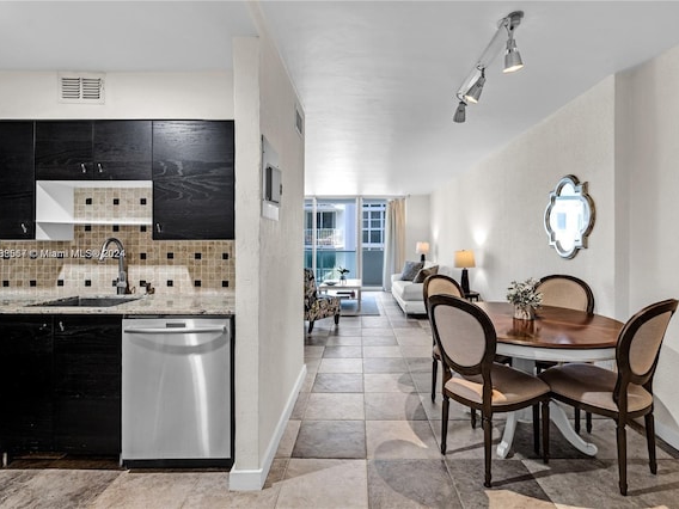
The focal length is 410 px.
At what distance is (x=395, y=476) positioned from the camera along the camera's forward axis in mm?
2216

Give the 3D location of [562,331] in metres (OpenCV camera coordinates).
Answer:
(1.28, 0.44, 2.28)

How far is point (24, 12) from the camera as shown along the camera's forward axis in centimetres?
201

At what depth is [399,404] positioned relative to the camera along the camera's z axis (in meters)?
3.19

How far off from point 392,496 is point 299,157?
2.54m

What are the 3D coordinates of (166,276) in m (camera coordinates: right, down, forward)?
(-1.21, 0.16, 2.91)

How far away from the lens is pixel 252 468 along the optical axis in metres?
2.12

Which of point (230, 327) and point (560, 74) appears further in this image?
point (560, 74)

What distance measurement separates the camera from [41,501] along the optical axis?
6.72 feet

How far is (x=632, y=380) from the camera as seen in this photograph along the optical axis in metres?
2.00

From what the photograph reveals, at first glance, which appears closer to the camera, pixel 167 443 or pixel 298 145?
pixel 167 443

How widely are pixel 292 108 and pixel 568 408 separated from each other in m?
3.10

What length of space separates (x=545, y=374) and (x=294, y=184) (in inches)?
86.9

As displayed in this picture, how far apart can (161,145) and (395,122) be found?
2.32 meters

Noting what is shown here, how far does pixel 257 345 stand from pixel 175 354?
0.48 metres

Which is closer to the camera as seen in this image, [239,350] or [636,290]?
[239,350]

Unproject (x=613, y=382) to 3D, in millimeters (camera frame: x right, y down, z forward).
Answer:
(1531, 717, 2211)

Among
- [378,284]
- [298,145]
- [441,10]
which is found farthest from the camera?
[378,284]

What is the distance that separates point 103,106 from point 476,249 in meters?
5.27

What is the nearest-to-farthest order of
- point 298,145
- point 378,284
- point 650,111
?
1. point 650,111
2. point 298,145
3. point 378,284

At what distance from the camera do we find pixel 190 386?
224 centimetres

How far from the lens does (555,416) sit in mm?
2490

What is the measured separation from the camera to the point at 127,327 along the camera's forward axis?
2.28 m
